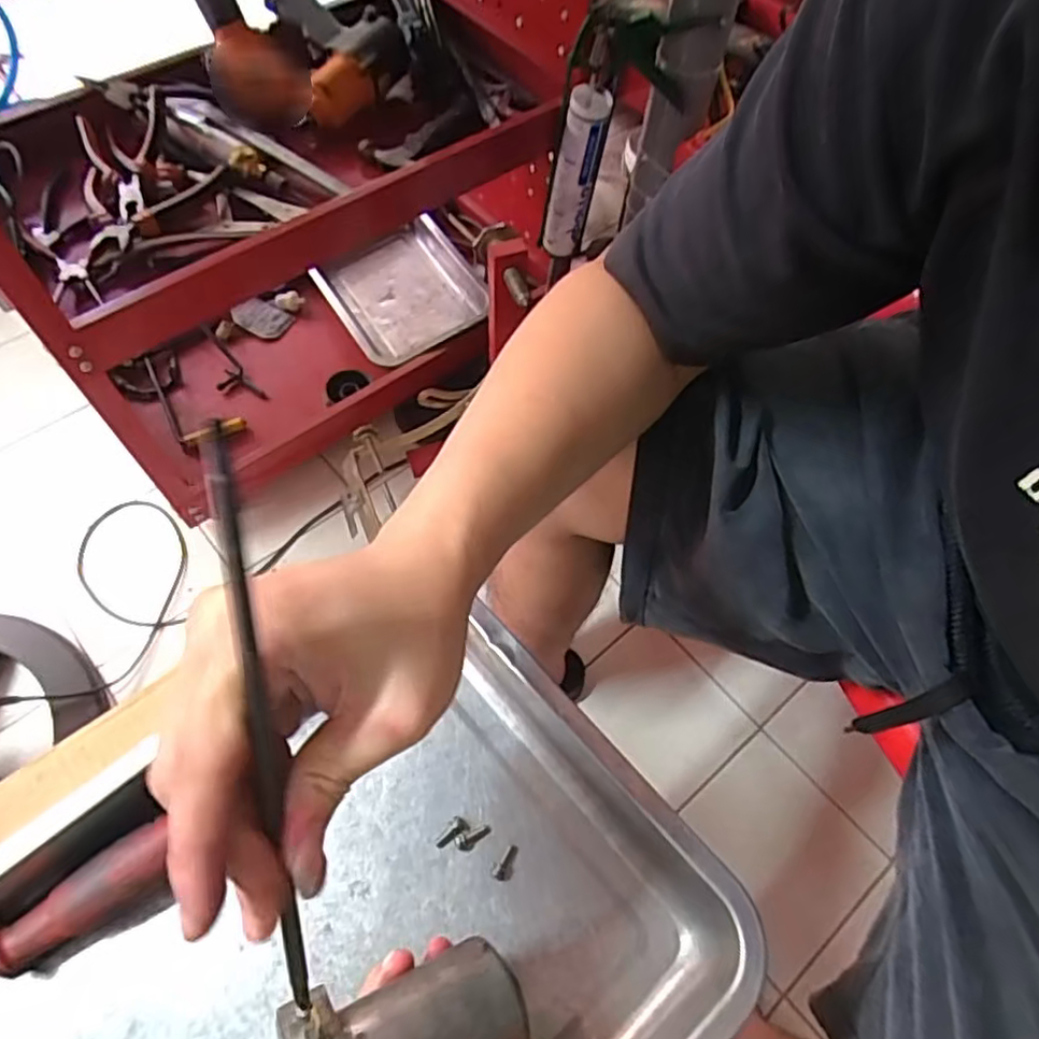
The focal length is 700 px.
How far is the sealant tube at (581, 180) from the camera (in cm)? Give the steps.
Endpoints: (594, 86), (557, 258)
Actual size ≈ 22.7 cm
Apparent size = sqrt((594 - 557)^2 + (258 - 86)^2) = 176 px
Distance from the camera = focal length * actual size / apparent size = 700 * 22.7 / 176 = 90.3 cm
